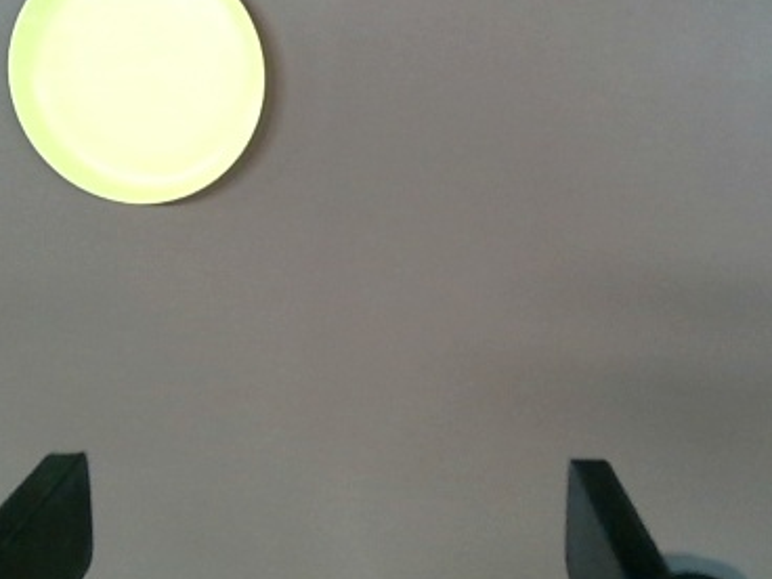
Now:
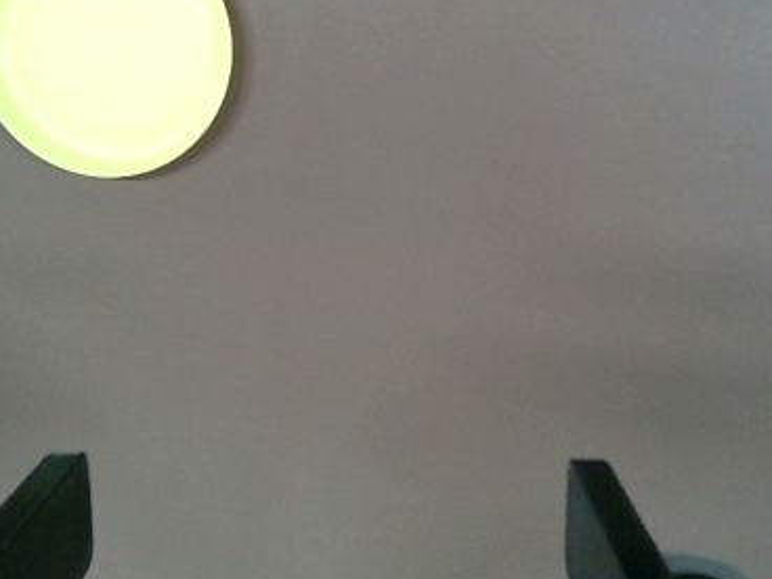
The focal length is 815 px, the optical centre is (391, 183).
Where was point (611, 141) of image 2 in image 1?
[637, 154]
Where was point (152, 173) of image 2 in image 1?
[186, 198]
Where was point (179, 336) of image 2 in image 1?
[216, 359]
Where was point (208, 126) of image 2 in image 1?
[241, 152]
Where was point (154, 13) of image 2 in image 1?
[186, 42]
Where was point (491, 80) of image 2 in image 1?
[518, 98]
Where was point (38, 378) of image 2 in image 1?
[77, 405]
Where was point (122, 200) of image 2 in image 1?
[158, 226]
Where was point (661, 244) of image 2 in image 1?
[690, 254]
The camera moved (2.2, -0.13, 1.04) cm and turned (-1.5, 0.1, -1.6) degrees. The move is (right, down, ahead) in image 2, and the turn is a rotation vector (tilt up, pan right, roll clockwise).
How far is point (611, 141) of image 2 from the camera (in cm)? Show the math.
In image 1: (637, 154)
Lens distortion: small
Corrected for the turn = (637, 154) rotated by (1.5, -0.1, 1.6) degrees = (637, 140)
Shift in x = 637 − 611 = 26 px
Pixels from centre = 637 − 391 = 246 px
Depth = (focal length × move right − pixels from centre × move ahead) / shift = (815 × 2.2 − 246 × 1.04) / 26 = (1793 − 255.84) / 26 = 1537.16 / 26 = 59.1 cm
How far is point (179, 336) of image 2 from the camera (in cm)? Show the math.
In image 1: (216, 359)
Lens distortion: small
Corrected for the turn = (216, 359) rotated by (1.5, -0.1, 1.6) degrees = (211, 332)
Shift in x = 211 − 179 = 32 px
Pixels from centre = 211 − 391 = -180 px
Depth = (focal length × move right − pixels from centre × move ahead) / shift = (815 × 2.2 − (-180) × 1.04) / 32 = (1793 − (-187.2)) / 32 = 1980.2 / 32 = 61.9 cm
